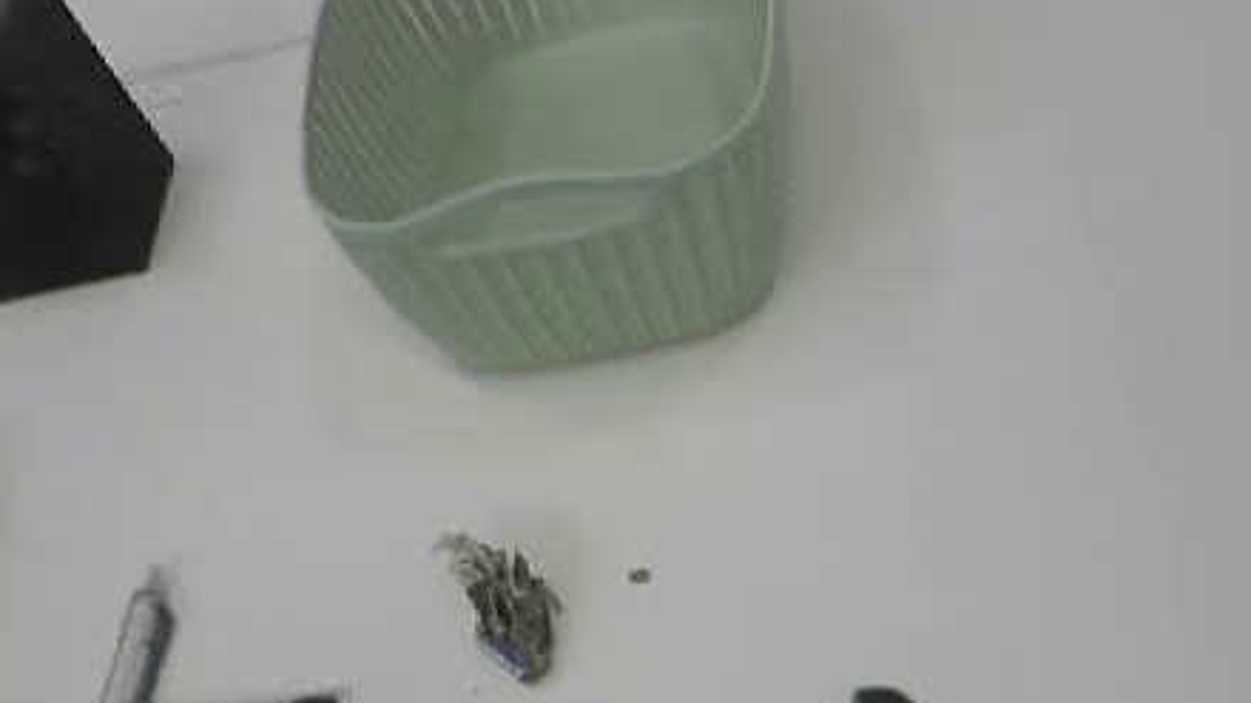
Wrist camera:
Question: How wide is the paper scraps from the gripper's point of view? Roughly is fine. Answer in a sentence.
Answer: The physical width of the paper scraps comes out to 1 in.

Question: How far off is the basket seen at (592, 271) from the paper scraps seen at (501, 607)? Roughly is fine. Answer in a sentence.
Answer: The distance of the paper scraps from the basket is about 4 in.

